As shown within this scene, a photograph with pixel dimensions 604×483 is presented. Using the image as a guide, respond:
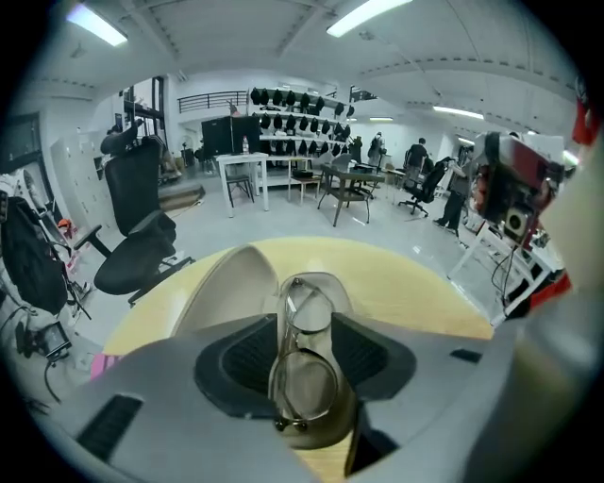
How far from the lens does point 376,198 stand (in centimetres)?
278.6

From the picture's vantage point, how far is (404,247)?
1509 millimetres

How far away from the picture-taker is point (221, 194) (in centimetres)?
257.7

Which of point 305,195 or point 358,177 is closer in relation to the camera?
point 358,177

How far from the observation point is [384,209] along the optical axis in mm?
2329

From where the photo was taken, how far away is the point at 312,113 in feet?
7.078

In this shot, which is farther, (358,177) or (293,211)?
(293,211)

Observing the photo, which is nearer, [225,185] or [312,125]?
[225,185]

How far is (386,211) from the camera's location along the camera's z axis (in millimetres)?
2278

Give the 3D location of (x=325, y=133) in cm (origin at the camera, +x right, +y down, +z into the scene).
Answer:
(40.6, -212.0, 238.5)

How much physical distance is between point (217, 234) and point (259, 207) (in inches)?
32.13

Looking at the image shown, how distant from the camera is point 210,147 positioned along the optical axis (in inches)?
56.31

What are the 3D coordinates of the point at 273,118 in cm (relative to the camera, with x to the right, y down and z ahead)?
(-55.1, -217.6, 202.1)

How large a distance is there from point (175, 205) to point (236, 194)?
1186 millimetres

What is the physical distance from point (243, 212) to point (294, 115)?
192.0 cm

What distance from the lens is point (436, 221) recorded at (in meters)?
2.147

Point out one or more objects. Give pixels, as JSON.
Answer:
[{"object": "glasses", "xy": [306, 331]}]

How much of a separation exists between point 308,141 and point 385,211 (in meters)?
1.938
